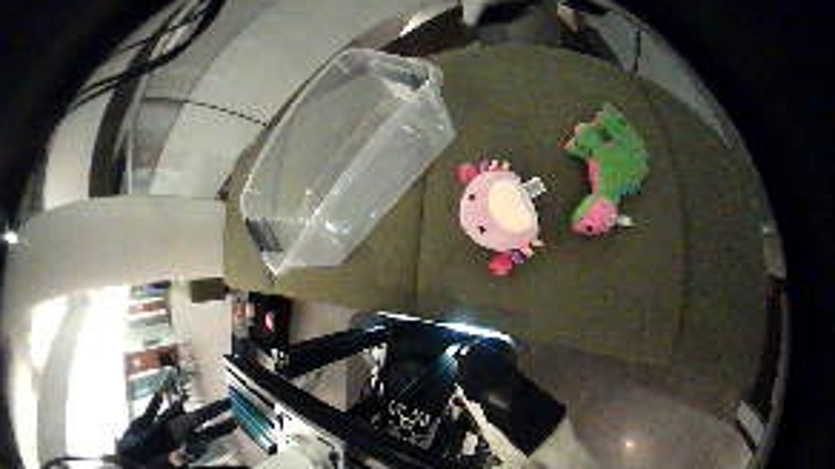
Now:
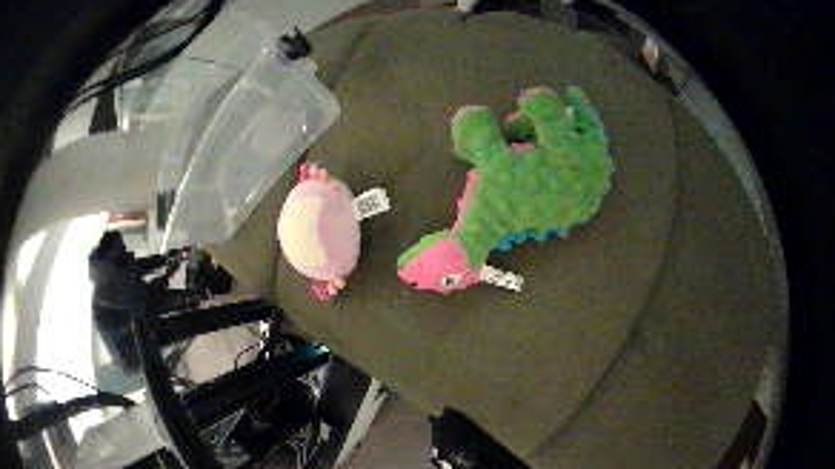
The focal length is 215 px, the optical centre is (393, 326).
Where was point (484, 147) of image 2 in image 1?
[596, 145]
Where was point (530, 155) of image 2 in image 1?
[618, 146]
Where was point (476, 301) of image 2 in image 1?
[614, 238]
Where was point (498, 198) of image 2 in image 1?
[614, 172]
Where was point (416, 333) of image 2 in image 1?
[583, 279]
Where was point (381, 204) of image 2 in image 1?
[540, 187]
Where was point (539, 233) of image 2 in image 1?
[631, 189]
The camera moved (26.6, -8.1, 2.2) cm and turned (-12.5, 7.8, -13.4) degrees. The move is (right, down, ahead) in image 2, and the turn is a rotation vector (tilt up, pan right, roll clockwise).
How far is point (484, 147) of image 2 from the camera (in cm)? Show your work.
Same point in image 1: (596, 145)
Lens distortion: too large to triangulate
Depth ≈ 13.3 cm
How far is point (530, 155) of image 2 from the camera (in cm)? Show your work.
Same point in image 1: (618, 146)
Lens distortion: too large to triangulate
Depth ≈ 12.0 cm
